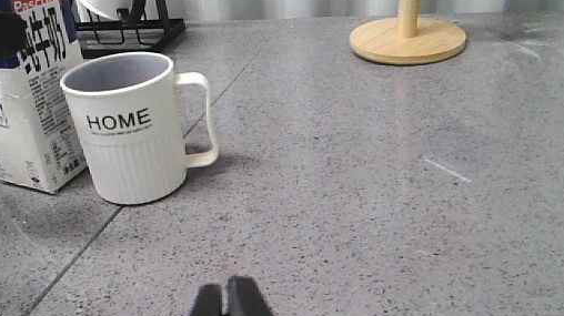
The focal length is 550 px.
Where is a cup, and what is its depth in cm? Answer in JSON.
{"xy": [132, 132], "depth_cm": 38.8}
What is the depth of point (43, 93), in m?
0.418
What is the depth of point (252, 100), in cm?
56.6
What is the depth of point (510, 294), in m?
0.303
